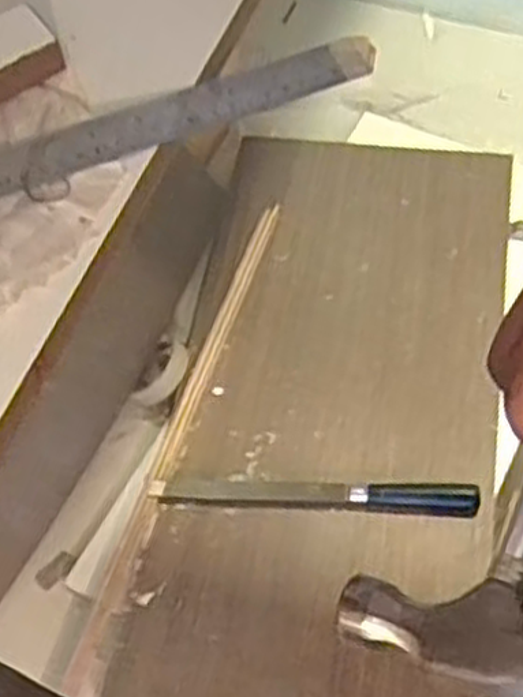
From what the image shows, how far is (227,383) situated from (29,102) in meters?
0.605

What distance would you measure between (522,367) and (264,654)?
25.50 inches

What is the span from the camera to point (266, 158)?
1.198m

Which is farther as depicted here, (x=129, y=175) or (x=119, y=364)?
(x=119, y=364)

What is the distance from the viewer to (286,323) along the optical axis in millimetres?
1085

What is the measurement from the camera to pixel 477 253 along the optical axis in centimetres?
110.3

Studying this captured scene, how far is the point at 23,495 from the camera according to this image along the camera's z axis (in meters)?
1.002

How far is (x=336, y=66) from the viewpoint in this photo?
49.9cm

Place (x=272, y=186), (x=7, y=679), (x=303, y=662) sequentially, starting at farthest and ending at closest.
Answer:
(x=272, y=186), (x=303, y=662), (x=7, y=679)

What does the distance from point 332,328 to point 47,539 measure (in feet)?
1.247

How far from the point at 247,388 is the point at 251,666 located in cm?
28.9

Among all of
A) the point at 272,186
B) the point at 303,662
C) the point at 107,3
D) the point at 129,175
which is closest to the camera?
the point at 129,175

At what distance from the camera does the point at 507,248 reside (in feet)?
3.636

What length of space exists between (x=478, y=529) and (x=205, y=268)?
17.34 inches

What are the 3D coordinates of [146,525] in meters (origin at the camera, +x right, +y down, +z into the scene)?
(-0.116, 0.178, 0.986)

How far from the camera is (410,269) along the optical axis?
43.11 inches

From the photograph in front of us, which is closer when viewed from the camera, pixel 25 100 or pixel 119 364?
pixel 25 100

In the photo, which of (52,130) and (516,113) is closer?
(52,130)

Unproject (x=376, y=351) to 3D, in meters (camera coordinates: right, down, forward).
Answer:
(0.124, 0.002, 1.046)

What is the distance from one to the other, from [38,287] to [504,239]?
0.786 meters

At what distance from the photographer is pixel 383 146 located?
121.5cm

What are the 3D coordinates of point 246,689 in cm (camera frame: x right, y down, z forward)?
(-1.4, 31.3, 90.8)

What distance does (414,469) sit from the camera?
97.2 cm
